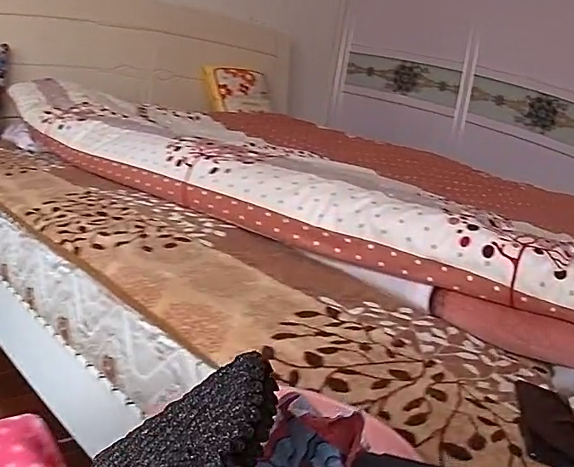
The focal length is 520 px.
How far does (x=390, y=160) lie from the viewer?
1.717 metres

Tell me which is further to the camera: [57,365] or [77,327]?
[57,365]

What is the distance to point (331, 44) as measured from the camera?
3081mm

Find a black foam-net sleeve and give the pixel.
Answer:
[156, 464]

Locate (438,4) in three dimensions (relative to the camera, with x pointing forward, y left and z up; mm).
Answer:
(2747, -900, 1346)

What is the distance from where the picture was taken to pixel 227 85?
2.347 m

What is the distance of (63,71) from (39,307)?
126.8 cm

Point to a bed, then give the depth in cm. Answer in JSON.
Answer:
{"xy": [363, 268], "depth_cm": 77.5}

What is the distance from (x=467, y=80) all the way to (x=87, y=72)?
1.932 m

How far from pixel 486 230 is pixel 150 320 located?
1.482 ft

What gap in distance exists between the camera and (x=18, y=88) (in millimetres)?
1526

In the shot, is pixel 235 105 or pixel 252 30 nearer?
pixel 235 105

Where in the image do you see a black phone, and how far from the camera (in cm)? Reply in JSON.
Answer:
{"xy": [550, 429], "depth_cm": 47.0}

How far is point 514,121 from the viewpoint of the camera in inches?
100.11

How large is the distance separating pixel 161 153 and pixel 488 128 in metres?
2.116

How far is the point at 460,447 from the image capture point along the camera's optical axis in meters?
0.431

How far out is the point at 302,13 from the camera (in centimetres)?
283.7

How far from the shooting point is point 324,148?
5.872 feet

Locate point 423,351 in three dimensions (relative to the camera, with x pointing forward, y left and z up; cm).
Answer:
(58.0, -16.0, -12.9)
